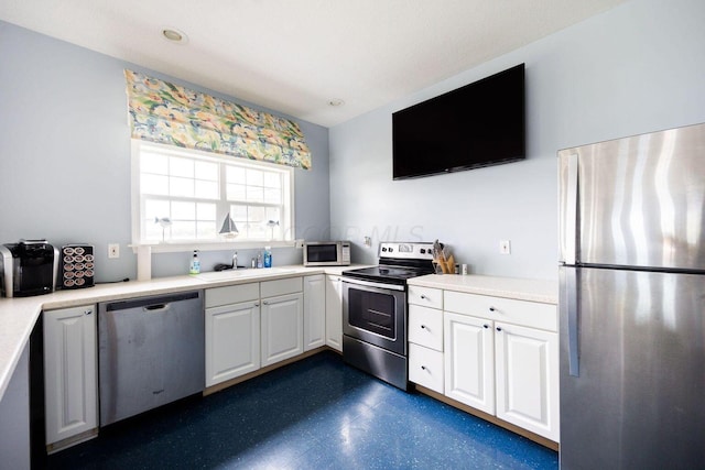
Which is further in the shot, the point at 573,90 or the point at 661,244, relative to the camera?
the point at 573,90

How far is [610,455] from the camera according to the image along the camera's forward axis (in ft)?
4.34

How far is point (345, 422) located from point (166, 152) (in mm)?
2632

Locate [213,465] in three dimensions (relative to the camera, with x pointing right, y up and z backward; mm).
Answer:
(-756, -1249, -1590)

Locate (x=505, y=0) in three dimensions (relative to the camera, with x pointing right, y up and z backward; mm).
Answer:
(909, 1399, -1747)

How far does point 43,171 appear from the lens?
6.63ft

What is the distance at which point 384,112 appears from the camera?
3201 mm

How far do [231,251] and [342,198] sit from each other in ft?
4.79

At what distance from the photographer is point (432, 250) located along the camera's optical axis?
2.71m

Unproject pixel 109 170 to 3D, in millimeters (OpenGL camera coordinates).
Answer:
(-1878, 502, -2266)

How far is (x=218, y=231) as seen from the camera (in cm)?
292

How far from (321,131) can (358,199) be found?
1076 mm

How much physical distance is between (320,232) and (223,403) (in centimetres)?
211

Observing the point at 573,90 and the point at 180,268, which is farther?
the point at 180,268

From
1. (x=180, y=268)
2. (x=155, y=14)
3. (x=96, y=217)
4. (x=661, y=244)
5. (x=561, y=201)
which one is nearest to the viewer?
(x=661, y=244)

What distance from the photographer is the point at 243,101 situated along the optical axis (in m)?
3.03

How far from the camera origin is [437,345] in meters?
2.12

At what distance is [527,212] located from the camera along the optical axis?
2.22 metres

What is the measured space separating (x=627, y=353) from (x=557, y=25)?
2.09 meters

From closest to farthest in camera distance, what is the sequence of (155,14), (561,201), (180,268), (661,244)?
1. (661,244)
2. (561,201)
3. (155,14)
4. (180,268)

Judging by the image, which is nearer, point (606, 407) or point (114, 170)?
point (606, 407)

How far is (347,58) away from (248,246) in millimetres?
1992

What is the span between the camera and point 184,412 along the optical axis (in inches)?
81.5
